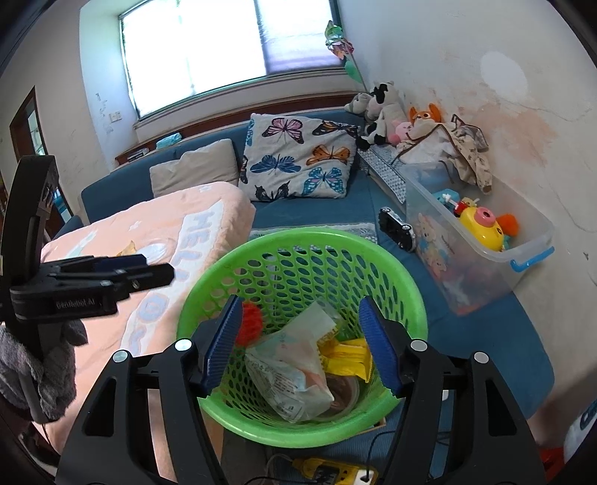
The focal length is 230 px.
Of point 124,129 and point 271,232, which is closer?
point 271,232

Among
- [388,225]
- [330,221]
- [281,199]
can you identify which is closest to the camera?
[388,225]

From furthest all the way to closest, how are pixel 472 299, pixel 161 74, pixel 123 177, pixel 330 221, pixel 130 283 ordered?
pixel 161 74, pixel 123 177, pixel 330 221, pixel 472 299, pixel 130 283

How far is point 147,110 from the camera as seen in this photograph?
160.4 centimetres

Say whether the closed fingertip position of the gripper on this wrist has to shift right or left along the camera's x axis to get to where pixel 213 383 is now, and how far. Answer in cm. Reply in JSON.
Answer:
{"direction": "left", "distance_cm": 3.3}

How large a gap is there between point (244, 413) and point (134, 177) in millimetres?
1598

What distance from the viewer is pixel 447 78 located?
1.851 ft

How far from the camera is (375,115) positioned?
1.016 metres

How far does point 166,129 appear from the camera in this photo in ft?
5.498

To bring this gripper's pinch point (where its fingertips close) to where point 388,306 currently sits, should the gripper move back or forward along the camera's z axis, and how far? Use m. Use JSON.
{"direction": "forward", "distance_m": 0.135}

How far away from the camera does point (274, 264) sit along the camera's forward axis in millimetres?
338

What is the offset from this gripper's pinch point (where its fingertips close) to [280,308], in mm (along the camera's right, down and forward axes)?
(-36, 81, 253)

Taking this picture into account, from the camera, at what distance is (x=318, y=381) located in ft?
0.776

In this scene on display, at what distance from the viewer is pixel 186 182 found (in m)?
1.153

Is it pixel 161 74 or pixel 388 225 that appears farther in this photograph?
pixel 161 74

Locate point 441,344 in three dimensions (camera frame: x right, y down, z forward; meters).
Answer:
(0.330, 0.243, 0.423)

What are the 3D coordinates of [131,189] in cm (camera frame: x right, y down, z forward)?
(-116.2, -34.8, 123.2)

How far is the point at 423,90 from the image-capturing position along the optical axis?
748mm

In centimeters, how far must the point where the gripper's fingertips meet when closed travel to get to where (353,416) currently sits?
11.4

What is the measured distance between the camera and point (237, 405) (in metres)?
0.185

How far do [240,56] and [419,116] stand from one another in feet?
5.352

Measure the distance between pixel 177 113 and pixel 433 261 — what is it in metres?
2.165

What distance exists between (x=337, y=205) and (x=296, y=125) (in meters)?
0.483

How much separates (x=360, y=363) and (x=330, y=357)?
0.043 metres

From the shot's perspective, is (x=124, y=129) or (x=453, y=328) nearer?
(x=453, y=328)

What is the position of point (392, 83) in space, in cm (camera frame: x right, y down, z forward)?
(46.2, -79.4, 89.4)

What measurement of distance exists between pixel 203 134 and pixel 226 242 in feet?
3.920
